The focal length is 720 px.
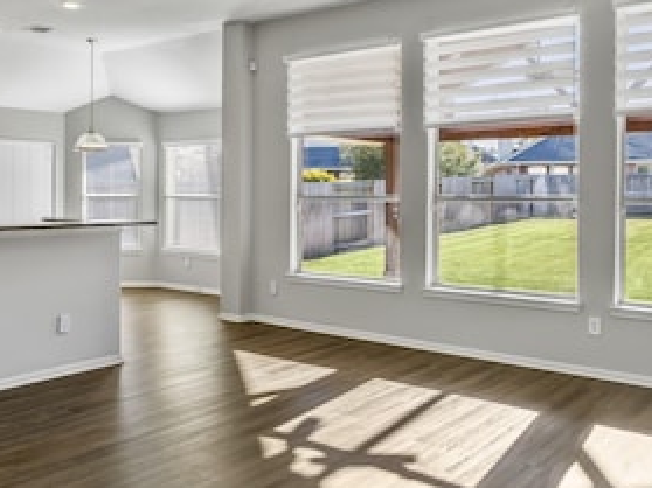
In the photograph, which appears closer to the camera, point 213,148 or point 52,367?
point 52,367

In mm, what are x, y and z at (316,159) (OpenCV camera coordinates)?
(-111, -828, 6969)

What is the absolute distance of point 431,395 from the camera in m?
4.74

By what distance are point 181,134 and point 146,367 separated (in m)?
5.26

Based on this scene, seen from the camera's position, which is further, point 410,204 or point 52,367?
point 410,204

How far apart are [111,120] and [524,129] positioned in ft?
20.4

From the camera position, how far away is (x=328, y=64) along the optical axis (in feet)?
21.8

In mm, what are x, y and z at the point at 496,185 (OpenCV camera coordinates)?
(1327, -478, 5849)

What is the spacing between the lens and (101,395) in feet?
14.8

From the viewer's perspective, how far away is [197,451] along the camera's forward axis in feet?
11.9

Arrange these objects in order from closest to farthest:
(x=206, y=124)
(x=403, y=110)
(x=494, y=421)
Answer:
(x=494, y=421) < (x=403, y=110) < (x=206, y=124)

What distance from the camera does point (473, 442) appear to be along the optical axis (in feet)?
12.9

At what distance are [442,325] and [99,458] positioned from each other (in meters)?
3.27

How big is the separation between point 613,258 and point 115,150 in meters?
7.07

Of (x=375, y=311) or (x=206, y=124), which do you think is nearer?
(x=375, y=311)

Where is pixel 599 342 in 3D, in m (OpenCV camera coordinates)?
(1.88, 0.67, 5.31)

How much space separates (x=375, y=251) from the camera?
664cm

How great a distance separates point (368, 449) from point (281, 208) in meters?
3.58

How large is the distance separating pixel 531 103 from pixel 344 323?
2490 mm

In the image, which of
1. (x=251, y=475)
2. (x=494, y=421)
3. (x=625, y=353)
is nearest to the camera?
(x=251, y=475)

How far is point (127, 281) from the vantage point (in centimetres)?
1010

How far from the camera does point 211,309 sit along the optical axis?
8080mm

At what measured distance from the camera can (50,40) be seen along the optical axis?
7.70 meters
